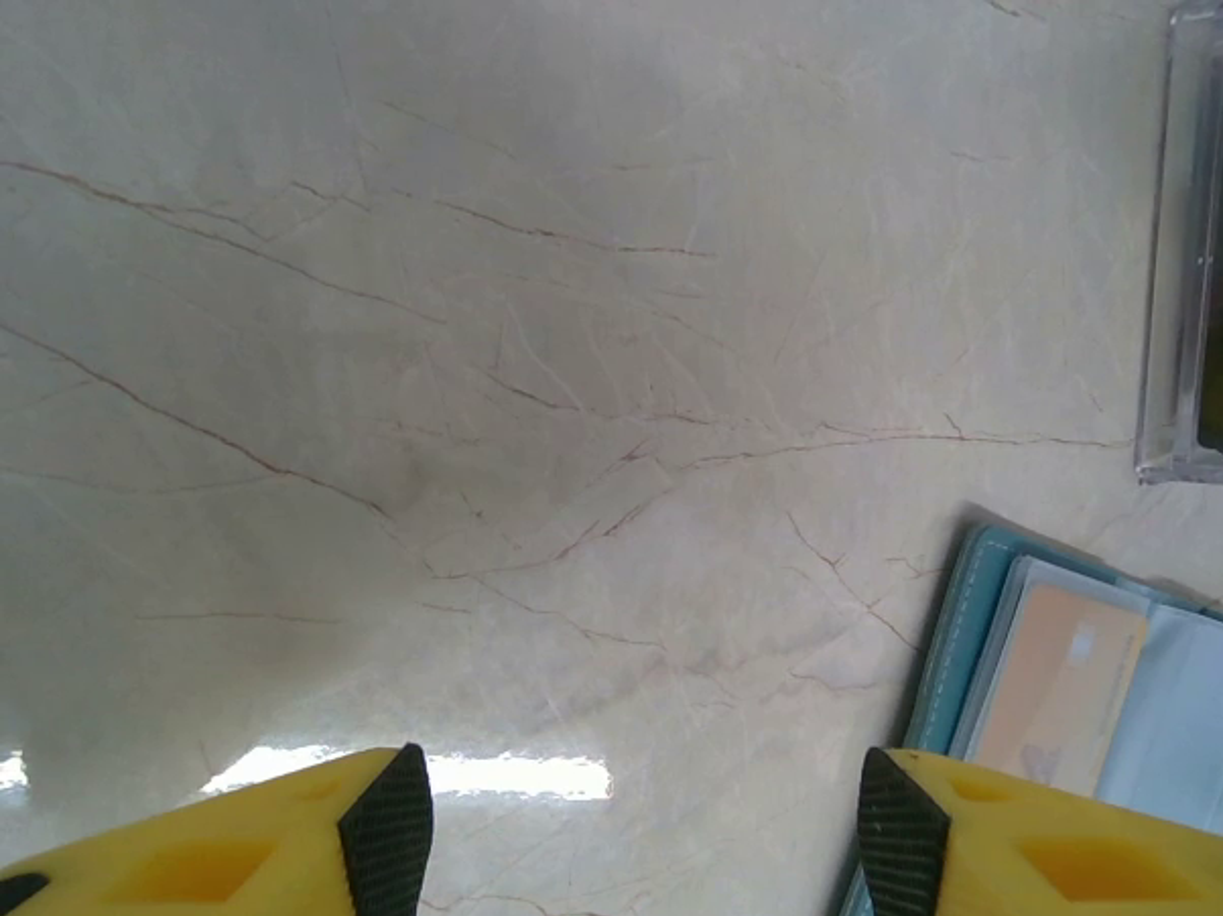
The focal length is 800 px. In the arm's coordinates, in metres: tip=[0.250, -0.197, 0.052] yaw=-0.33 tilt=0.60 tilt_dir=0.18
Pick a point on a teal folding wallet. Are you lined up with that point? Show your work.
Teal folding wallet: pixel (990, 547)
Going straight down, the gripper lands at: (521, 682)
Error right in the image ≈ 0.100 m
Error up in the image ≈ 0.010 m
Image right, in the arm's axes = (cos(yaw), sin(yaw)) = (cos(-0.33), sin(-0.33)) = (0.946, -0.324)
Image up, in the arm's axes = (-sin(yaw), cos(yaw)) = (0.324, 0.946)
Move = error right × image right + error up × image up = 0.100 × (0.946, -0.324) + 0.010 × (0.324, 0.946) = (0.098, -0.023) m
New position = tip + move = (0.250, -0.197) + (0.098, -0.023) = (0.348, -0.220) m
Length of the move = √(0.098² + (-0.023)²) = 0.101 m
Lined up (within 0.02 m)? 0.101 ≥ 0.02, so no
